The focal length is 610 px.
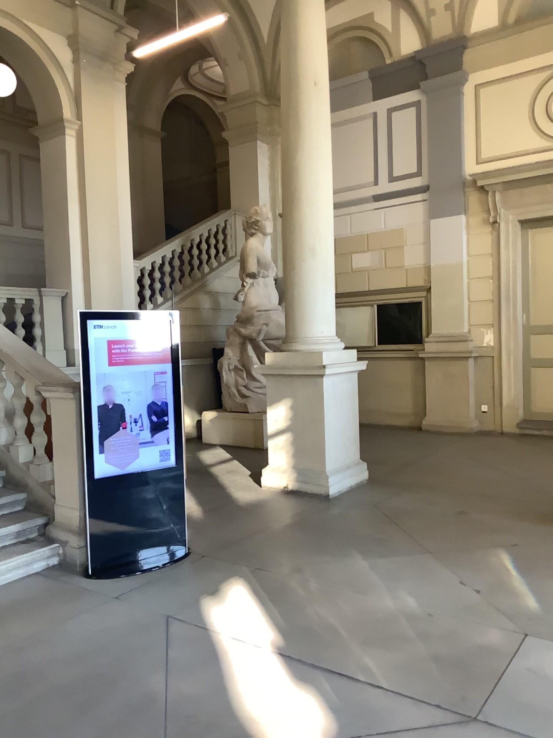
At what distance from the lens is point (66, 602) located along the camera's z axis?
3715mm

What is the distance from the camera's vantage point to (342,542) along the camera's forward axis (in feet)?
15.2

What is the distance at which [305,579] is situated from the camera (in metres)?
3.93

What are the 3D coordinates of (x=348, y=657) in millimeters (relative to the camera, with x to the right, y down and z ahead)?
(357, 1443, 2975)

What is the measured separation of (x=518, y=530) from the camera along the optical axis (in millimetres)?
4691

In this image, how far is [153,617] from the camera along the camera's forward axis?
11.4ft

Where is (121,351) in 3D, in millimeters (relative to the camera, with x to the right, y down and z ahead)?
(-1107, -66, 4379)

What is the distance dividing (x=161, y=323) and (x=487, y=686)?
312cm

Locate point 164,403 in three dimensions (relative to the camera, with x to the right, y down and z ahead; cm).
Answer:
(-83, 32, 458)

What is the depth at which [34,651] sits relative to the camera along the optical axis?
312cm

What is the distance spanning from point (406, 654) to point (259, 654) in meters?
0.72

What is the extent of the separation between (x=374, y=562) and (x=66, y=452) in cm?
234

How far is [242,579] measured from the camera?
396 centimetres

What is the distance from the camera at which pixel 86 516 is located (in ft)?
13.9

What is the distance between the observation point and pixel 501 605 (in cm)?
346

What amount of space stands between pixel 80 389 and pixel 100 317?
54cm
